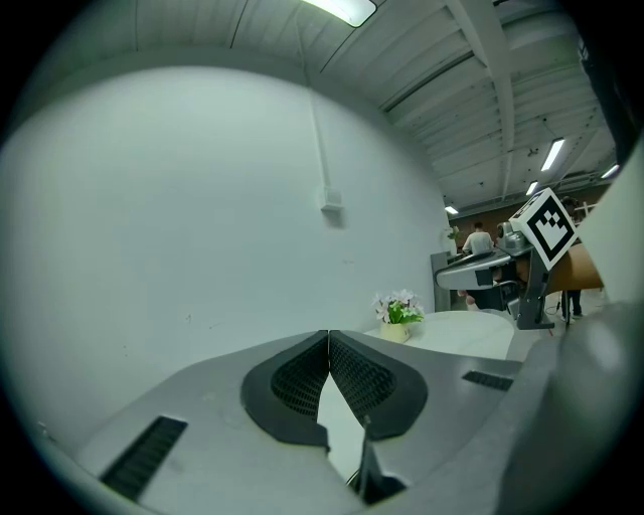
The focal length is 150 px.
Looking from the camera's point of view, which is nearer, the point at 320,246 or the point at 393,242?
the point at 320,246

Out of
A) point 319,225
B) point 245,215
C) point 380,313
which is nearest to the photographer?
point 245,215

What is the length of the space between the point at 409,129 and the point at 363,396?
228.9 centimetres

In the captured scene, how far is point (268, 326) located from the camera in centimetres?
43.3

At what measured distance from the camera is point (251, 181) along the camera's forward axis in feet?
1.470

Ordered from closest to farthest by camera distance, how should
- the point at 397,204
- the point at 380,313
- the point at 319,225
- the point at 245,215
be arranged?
1. the point at 245,215
2. the point at 380,313
3. the point at 319,225
4. the point at 397,204

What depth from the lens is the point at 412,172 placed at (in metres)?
1.169

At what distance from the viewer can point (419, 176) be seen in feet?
4.122

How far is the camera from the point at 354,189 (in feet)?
2.317

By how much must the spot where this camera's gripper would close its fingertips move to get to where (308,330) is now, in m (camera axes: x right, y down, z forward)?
(-0.062, 0.203, 0.391)

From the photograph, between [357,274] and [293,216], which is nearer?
[293,216]

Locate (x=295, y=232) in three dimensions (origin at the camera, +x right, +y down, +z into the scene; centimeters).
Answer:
(-9.9, -8.5, 51.8)

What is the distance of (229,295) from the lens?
38.8 cm

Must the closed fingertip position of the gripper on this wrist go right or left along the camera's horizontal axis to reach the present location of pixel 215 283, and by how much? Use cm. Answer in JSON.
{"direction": "left", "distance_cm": 31.0}

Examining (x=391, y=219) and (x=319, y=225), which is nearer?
(x=319, y=225)

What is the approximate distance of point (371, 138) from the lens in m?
0.887

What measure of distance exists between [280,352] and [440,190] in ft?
8.017

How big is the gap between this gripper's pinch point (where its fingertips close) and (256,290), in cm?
38.5

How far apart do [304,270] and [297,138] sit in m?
0.571

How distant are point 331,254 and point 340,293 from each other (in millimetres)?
157

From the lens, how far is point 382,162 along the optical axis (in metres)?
0.902

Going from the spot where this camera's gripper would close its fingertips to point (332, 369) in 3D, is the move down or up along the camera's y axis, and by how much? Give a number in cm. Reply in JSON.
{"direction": "down", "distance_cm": 2.9}

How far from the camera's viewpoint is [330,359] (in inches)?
3.89

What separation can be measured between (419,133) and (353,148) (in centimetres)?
152.6

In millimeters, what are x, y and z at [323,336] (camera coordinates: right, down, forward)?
(0, 54, 97)

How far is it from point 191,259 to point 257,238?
199 millimetres

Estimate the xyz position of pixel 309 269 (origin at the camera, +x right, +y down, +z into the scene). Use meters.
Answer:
(-0.051, 0.042, 0.532)
